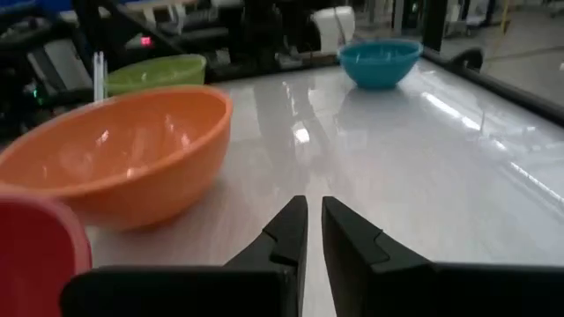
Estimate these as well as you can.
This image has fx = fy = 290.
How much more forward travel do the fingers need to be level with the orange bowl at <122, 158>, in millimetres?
Roughly 252 millimetres.
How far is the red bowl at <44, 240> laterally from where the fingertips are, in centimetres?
Left: 15.9 centimetres.
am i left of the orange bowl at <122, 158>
No.
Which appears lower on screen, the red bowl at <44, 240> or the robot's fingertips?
The red bowl at <44, 240>.
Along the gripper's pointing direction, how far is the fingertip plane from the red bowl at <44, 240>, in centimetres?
Roughly 5.1 centimetres.
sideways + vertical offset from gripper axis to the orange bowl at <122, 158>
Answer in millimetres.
Left: 221 millimetres, down: 74 millimetres.
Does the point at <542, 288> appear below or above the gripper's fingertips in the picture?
Below.
